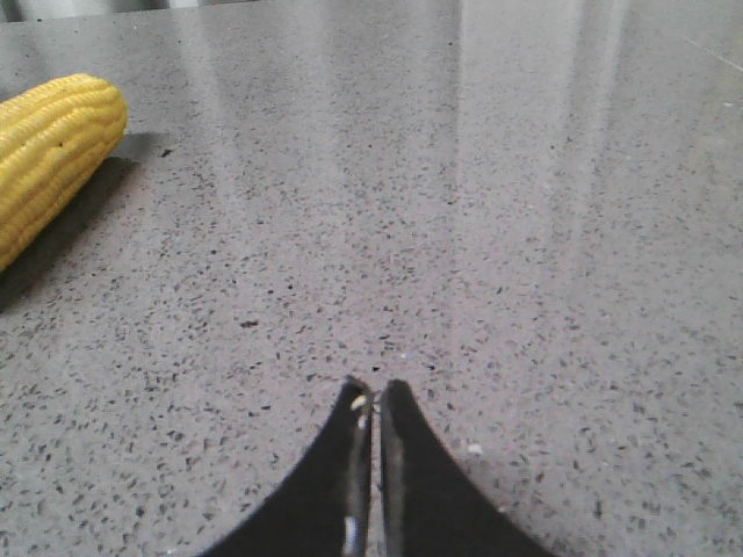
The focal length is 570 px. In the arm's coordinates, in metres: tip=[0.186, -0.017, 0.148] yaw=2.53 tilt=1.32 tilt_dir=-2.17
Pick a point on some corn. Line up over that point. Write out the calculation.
Corn: at (52, 144)
Going straight down, the gripper lands at: (390, 521)
Error right in the picture ≈ -0.135 m
Error up in the picture ≈ 0.153 m
Picture right, in the arm's axes = (cos(yaw), sin(yaw)) = (cos(2.53), sin(2.53)) = (-0.819, 0.574)
Picture up, in the arm's axes = (-sin(yaw), cos(yaw)) = (-0.574, -0.819)
Move = error right × picture right + error up × picture up = -0.135 × (-0.819, 0.574) + 0.153 × (-0.574, -0.819) = (0.023, -0.203) m
New position = tip + move = (0.186, -0.017) + (0.023, -0.203) = (0.209, -0.220) m
Distance to move = √(0.023² + (-0.203)²) = 0.204 m
Lined up before moving (within 0.02 m)? 0.204 ≥ 0.02, so no
